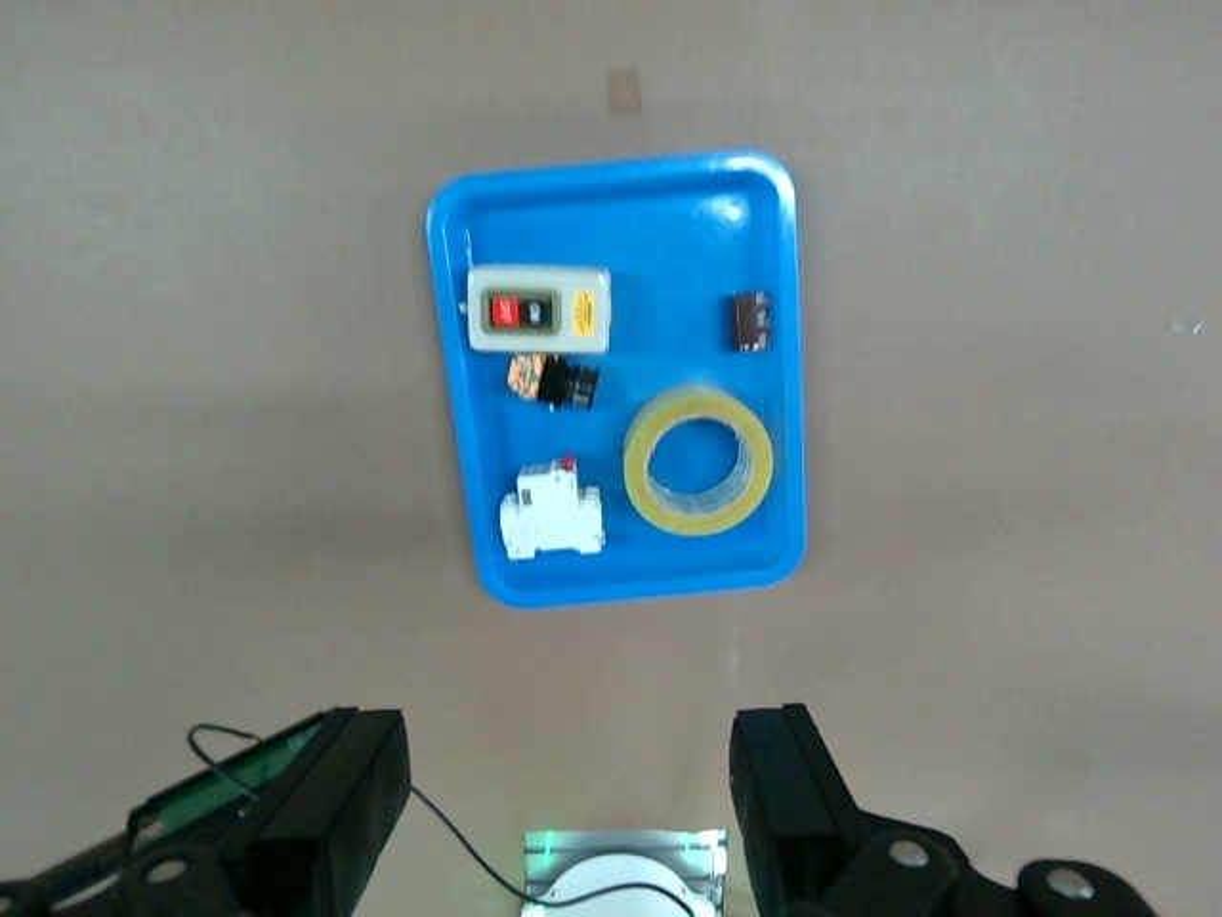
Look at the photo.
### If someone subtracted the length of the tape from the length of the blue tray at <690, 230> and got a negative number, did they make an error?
yes

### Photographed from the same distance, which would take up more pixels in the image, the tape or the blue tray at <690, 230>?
the blue tray

